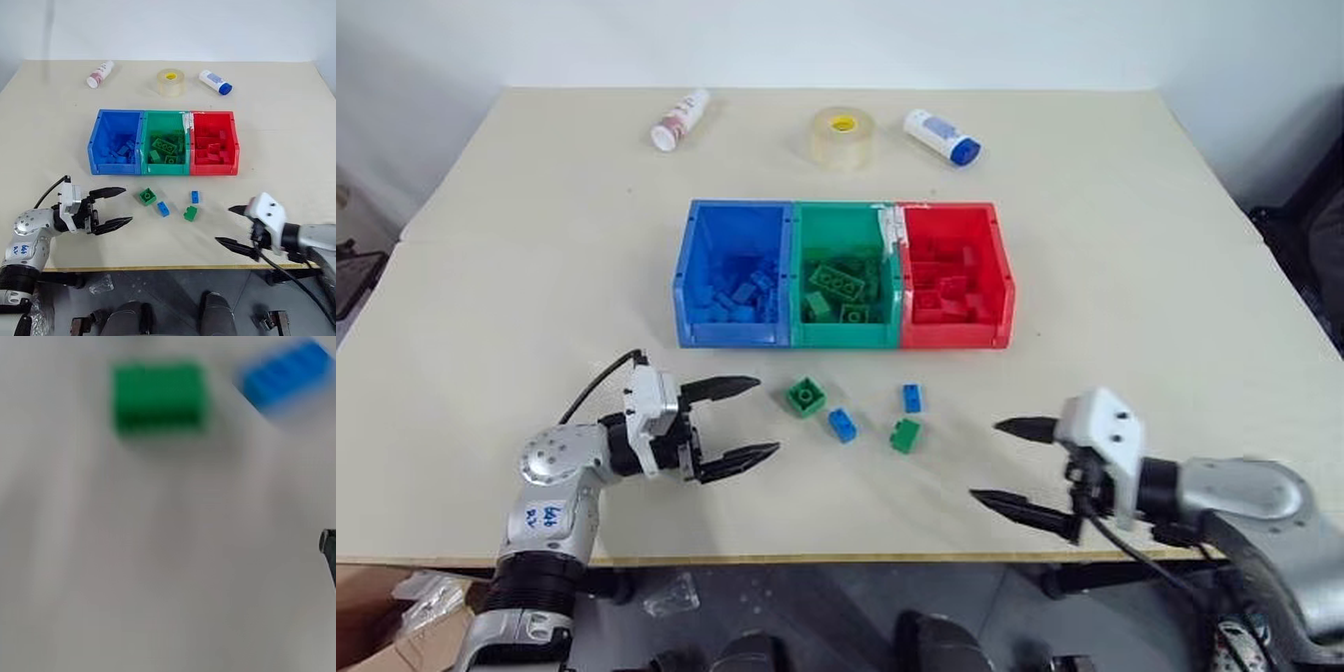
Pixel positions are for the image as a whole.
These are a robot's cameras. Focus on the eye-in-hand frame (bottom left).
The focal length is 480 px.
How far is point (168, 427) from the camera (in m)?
0.176
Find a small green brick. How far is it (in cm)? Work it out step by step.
Pixel: (160, 396)
Opposite edges: (112, 398), (207, 394)
Size in the image = sqrt((207 - 112)^2 + (398 - 394)^2) = 95 px
Actual size: about 3.3 cm
Distance = focal length * actual size / size in the image = 480 * 3.3 / 95 = 16.7 cm
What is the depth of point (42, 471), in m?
0.173
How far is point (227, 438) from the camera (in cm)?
17.6
